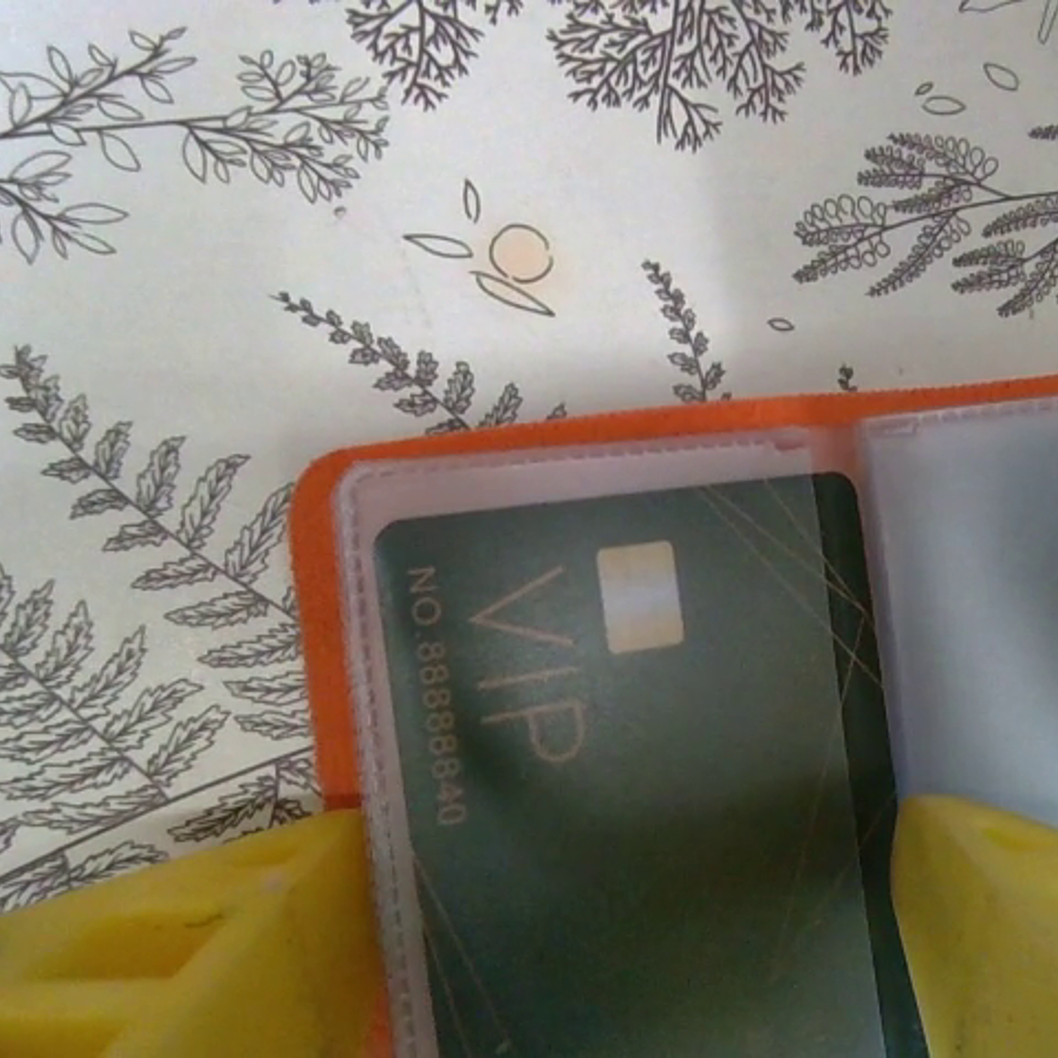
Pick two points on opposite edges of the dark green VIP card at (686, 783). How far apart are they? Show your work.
Actual span: about 5.2 cm
Edges: (406, 814), (888, 761)
Apparent span = sqrt((888 - 406)^2 + (814 - 761)^2) = 485 px
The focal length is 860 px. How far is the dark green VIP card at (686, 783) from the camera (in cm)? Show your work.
Distance = focal length * actual span / apparent span = 860 * 5.2 / 485 = 9.2 cm
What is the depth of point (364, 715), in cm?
8.5
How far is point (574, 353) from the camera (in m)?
0.104
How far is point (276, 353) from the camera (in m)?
0.098
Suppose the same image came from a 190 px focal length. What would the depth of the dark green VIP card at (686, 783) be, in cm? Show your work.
Distance = focal length * actual span / apparent span = 190 * 5.2 / 485 = 2.0 cm
